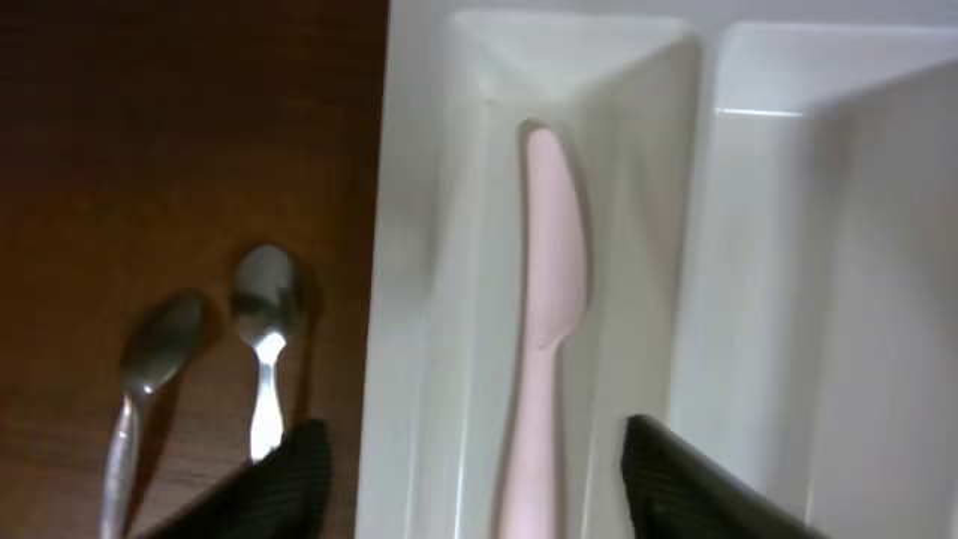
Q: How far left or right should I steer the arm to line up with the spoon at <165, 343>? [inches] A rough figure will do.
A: Left: 5 inches.
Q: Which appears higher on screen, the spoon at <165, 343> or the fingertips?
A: The spoon at <165, 343>.
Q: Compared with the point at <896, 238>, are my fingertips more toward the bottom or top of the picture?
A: Bottom.
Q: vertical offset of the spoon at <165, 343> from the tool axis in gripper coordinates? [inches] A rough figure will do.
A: Down: 2 inches.
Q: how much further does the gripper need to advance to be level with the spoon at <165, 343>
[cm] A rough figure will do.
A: 10 centimeters.
